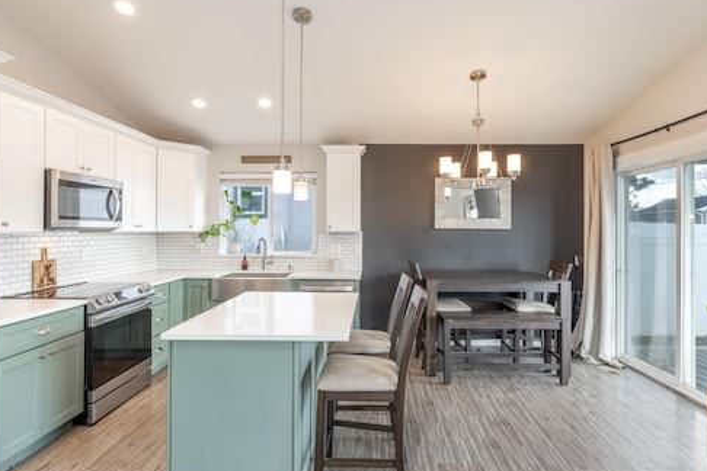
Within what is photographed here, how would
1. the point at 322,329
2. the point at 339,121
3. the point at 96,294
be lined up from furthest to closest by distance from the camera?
the point at 339,121, the point at 96,294, the point at 322,329

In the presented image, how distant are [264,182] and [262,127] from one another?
2.46ft

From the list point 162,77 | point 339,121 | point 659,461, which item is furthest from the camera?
point 339,121

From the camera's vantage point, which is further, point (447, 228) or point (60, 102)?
point (447, 228)

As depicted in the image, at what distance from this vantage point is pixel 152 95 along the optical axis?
4.23 m

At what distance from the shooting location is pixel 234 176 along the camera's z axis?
529 centimetres

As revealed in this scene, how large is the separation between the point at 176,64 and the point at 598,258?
4.53 meters

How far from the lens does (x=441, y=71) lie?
3.72m

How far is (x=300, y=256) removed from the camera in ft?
17.4

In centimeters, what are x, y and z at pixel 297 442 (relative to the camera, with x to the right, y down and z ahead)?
(-27, 101, 214)

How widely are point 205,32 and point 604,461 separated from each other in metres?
4.05

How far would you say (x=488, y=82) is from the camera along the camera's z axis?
12.7ft

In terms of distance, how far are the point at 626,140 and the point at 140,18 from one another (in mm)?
4448

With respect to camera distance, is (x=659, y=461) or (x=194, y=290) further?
(x=194, y=290)

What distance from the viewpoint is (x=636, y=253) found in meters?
4.33

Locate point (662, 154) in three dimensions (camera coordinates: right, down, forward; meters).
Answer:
(2.74, -0.72, 3.71)

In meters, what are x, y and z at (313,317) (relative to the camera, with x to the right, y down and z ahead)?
(-0.22, 0.46, 2.44)

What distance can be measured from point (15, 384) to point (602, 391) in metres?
4.29

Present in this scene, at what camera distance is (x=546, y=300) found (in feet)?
15.6

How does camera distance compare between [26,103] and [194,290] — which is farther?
[194,290]

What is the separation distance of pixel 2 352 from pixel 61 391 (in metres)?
0.60

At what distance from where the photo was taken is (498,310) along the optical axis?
4.42m

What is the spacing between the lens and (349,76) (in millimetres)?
3835
